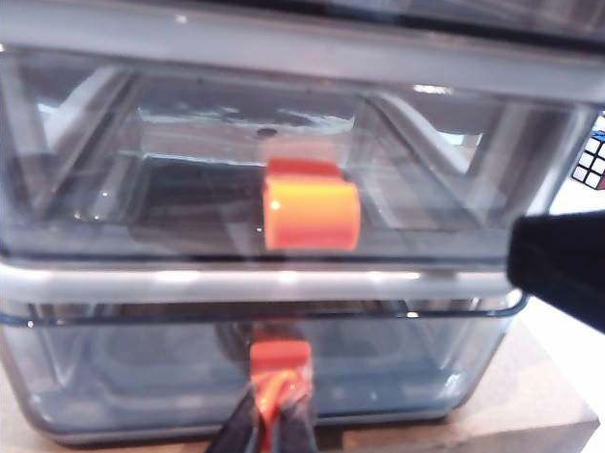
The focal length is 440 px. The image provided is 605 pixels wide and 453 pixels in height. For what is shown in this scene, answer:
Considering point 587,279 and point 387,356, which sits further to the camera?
point 387,356

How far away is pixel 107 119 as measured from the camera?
80mm

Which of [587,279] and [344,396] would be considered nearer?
[587,279]

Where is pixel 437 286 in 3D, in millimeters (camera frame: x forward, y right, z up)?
(105, 33, -15)

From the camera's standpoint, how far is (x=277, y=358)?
0.113m

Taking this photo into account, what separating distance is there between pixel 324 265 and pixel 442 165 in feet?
0.115

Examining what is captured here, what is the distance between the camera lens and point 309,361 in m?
0.116

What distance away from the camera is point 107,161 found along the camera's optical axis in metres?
0.085

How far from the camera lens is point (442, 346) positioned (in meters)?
0.121

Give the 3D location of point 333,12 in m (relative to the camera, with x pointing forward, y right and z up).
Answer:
(0.072, 0.005, 0.035)

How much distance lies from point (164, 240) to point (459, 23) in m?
0.071

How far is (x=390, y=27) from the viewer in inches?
2.92

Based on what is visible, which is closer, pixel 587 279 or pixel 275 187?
pixel 587 279

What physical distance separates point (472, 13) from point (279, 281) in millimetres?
66

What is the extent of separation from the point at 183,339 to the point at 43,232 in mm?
41

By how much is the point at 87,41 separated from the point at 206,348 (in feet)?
0.245

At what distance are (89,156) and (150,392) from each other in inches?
2.59

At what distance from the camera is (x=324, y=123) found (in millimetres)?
85

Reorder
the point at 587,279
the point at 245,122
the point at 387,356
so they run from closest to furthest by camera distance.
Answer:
the point at 587,279 < the point at 245,122 < the point at 387,356

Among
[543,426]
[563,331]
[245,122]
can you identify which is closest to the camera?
[245,122]

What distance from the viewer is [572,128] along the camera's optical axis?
0.091 metres

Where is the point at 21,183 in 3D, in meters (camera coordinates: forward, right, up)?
(0.086, -0.054, 0.008)

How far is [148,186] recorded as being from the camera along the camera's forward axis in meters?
0.088
